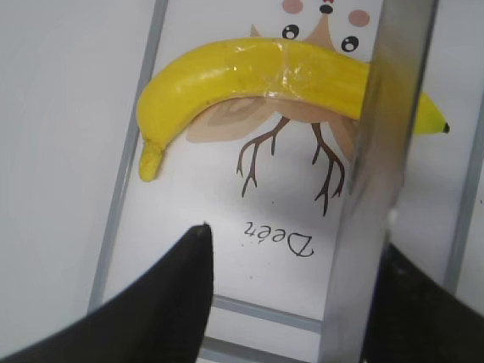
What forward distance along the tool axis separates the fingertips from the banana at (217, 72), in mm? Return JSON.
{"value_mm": 133}
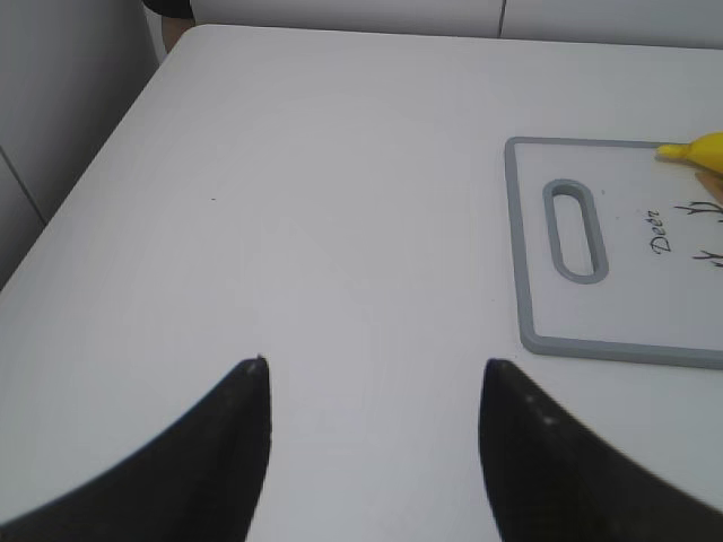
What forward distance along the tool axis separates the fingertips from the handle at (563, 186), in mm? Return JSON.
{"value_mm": 370}
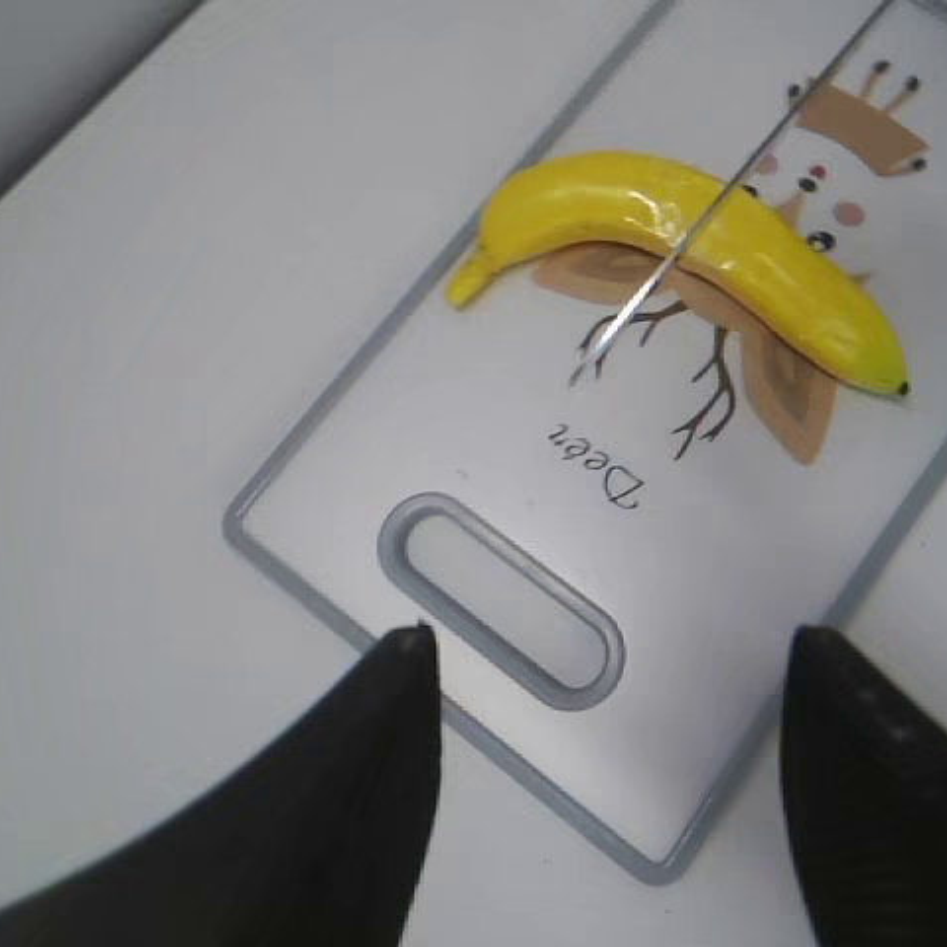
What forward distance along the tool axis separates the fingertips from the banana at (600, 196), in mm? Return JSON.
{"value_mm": 288}
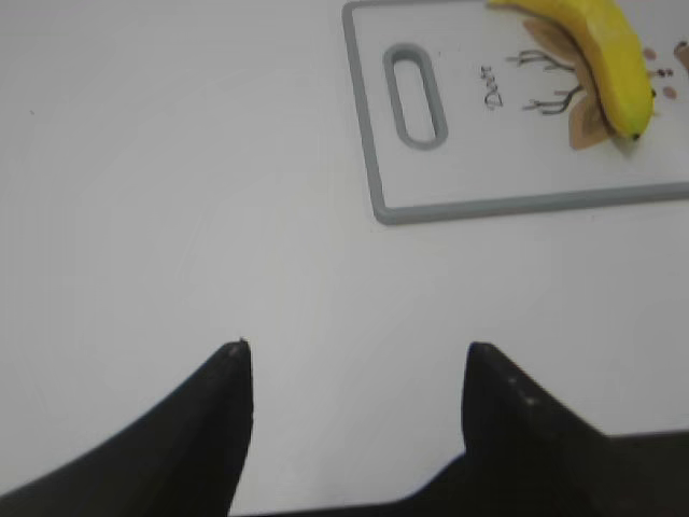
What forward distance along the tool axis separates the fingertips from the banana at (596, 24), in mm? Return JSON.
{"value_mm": 364}
